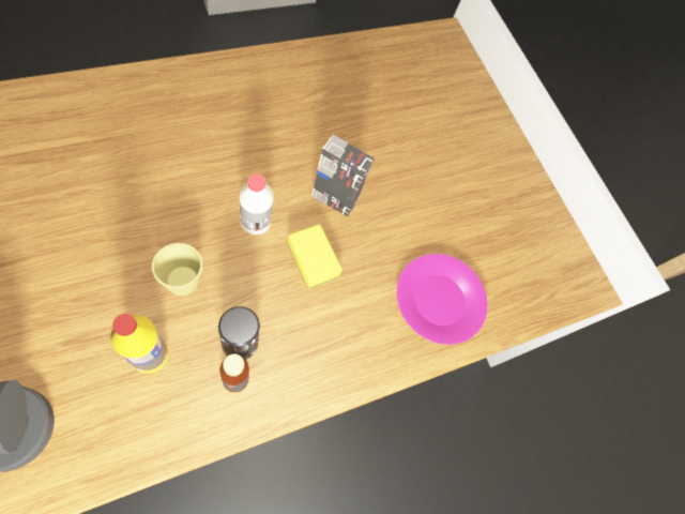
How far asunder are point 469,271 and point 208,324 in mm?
530

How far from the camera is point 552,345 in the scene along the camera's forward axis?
5.708 feet

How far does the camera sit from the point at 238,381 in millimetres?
777

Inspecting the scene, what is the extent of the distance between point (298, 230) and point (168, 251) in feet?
0.848

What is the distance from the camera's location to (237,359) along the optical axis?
75.6cm

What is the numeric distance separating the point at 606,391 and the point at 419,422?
691 mm

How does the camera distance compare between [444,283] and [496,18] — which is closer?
[444,283]

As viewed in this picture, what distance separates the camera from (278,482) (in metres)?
1.415

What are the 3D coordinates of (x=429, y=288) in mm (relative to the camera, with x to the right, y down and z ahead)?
(177, 64, 1003)

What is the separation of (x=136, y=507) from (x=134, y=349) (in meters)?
0.855

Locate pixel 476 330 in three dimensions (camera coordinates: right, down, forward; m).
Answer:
(0.264, 0.144, 0.969)

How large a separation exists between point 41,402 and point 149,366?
166 mm

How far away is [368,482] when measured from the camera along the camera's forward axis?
4.780 ft

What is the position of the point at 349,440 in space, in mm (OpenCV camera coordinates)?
(21, 556, 1494)

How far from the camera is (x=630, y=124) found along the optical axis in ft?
7.383

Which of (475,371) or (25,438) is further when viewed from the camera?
(475,371)

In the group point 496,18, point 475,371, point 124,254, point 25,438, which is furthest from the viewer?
point 475,371

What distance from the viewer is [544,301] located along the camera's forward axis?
1043mm

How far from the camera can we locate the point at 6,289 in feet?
2.833

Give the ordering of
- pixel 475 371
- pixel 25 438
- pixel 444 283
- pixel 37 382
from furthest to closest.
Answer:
pixel 475 371 > pixel 444 283 > pixel 37 382 > pixel 25 438

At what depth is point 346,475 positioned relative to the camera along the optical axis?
1453 mm

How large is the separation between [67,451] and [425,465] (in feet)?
3.444

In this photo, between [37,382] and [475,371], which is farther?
[475,371]
